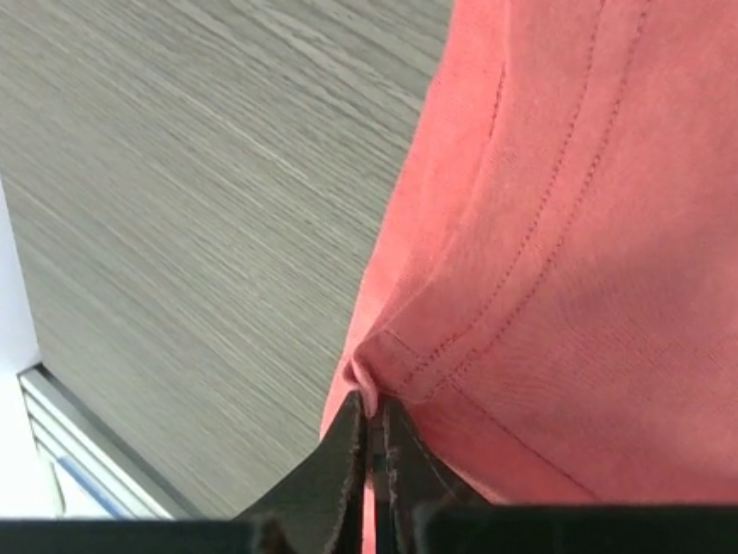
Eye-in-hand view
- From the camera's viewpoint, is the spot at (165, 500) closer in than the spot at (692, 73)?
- No
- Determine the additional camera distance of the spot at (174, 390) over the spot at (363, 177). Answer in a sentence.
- The gap is 0.127 m.
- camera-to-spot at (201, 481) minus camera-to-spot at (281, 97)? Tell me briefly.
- 0.152 m behind.
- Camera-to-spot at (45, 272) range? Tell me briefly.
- Roughly 0.327 m from the viewpoint.
